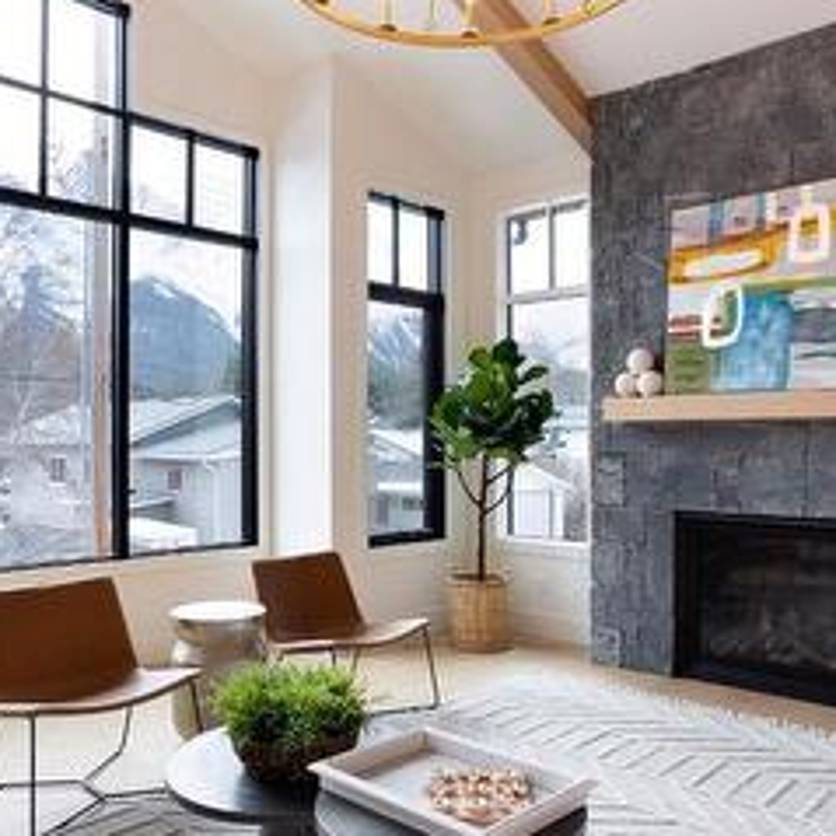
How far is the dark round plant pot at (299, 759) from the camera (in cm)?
216.0
